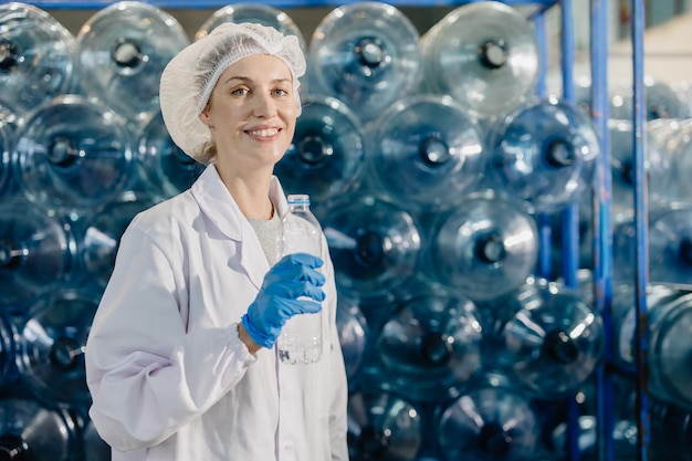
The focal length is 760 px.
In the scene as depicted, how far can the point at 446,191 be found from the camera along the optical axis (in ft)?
8.73

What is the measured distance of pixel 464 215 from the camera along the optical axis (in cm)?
270

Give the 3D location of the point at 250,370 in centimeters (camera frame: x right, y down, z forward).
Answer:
(-15, 22, 121)

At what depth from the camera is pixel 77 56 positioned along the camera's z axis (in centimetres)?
263

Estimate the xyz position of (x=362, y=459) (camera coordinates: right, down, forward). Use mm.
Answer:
(53, 763, 2527)

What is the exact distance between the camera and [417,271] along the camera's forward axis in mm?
2811

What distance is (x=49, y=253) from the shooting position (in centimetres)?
253

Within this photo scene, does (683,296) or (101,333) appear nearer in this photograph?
(101,333)

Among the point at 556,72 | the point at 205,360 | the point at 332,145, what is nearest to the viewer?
the point at 205,360

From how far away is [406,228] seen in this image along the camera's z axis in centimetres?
262

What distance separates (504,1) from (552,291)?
3.78ft

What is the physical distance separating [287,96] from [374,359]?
1.58 metres

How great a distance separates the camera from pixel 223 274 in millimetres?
1220

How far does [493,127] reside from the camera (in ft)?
9.12

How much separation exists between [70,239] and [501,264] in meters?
1.49

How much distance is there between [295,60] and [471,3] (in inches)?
63.7

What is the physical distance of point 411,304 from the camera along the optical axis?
2.64 metres

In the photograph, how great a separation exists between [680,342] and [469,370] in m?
0.69

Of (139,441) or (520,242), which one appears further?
(520,242)

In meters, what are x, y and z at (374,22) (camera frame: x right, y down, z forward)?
(0.10, -0.75, 2.72)

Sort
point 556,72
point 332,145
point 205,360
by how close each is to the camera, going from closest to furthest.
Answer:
point 205,360
point 332,145
point 556,72

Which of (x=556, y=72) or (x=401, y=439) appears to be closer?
(x=401, y=439)

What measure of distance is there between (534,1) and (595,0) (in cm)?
33
